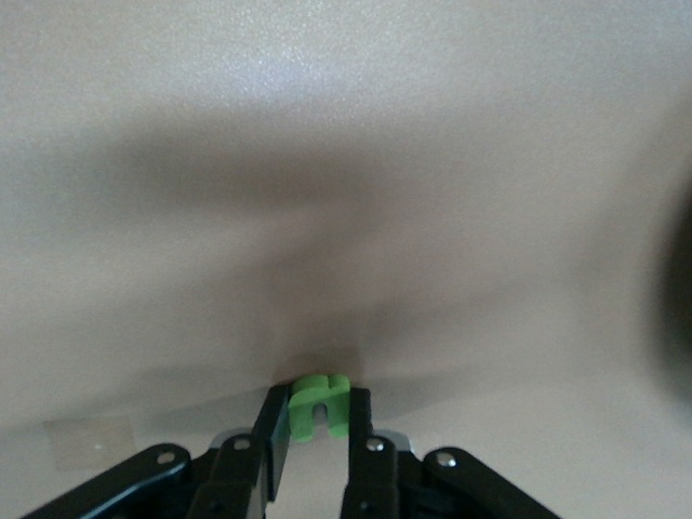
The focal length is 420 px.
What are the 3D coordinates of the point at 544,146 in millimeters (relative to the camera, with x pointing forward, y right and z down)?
(138, 65, -38)

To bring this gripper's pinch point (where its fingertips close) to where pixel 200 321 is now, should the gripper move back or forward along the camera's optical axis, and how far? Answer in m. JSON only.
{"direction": "back", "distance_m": 0.020}

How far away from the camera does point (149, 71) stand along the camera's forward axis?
119 millimetres

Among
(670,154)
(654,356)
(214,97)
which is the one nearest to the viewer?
(214,97)

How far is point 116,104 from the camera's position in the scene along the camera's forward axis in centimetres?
12.0

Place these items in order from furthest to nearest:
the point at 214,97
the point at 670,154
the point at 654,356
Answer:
1. the point at 654,356
2. the point at 670,154
3. the point at 214,97

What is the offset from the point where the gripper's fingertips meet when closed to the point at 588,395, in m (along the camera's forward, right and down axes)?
(0.008, 0.110, -0.004)

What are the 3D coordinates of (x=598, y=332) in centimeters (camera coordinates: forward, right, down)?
(16.3, 9.8, 2.8)

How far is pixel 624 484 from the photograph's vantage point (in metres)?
0.19

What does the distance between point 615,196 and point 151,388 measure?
0.18m

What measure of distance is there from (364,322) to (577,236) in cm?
8.2

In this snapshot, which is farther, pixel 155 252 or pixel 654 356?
pixel 654 356

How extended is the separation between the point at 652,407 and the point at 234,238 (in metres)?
0.19

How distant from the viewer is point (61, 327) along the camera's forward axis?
5.48 inches

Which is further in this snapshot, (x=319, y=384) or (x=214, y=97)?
(x=319, y=384)

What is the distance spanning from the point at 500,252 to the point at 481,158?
34mm

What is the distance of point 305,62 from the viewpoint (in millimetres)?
122

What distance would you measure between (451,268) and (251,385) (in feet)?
0.28

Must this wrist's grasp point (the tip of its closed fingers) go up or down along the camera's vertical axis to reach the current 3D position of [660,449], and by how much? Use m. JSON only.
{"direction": "down", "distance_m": 0.025}

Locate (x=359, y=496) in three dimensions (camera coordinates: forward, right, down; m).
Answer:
(0.090, 0.002, 0.051)

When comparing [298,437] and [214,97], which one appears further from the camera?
[298,437]

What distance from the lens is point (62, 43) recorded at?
4.49 inches

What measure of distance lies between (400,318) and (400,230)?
0.03 metres

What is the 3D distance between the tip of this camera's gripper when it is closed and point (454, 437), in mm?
57

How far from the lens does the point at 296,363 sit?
0.502 ft

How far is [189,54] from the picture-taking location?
11.8 cm

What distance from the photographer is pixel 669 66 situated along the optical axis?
134mm
